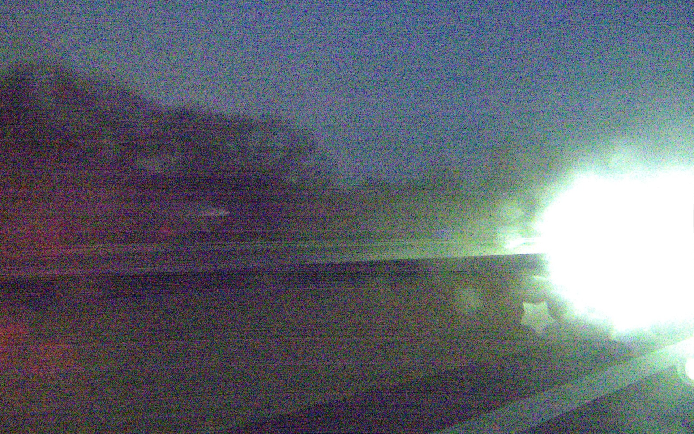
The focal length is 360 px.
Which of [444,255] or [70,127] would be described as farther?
[70,127]

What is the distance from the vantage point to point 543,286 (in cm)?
501

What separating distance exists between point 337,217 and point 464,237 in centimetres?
1397

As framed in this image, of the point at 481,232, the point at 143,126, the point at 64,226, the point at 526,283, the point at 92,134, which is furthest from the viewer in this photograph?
the point at 481,232

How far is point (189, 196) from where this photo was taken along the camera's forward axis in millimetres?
24851

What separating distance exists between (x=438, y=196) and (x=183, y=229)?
972 inches

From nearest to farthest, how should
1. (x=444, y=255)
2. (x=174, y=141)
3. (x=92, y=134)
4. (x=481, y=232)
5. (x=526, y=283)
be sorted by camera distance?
(x=526, y=283) → (x=444, y=255) → (x=92, y=134) → (x=174, y=141) → (x=481, y=232)

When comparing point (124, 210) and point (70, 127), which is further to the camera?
point (70, 127)

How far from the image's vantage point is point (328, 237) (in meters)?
31.0

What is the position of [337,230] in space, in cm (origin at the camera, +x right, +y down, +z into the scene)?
(-106, 93, 3143)

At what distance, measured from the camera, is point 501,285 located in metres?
4.53

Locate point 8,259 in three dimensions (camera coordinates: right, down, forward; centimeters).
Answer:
(-1817, 204, 1897)

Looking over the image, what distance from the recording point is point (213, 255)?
80.3ft

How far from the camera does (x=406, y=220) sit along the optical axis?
35.3 m

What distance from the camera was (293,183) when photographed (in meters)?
28.8

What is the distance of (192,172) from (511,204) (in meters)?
36.1

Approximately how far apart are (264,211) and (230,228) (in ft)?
9.33

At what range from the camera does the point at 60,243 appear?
2017 cm

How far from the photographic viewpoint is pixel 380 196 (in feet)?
111

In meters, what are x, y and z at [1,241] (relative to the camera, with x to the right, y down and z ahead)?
(-18.55, 1.10, 18.95)

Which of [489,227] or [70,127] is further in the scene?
[489,227]

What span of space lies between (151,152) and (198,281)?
3396 centimetres

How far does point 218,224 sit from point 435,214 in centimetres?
2199
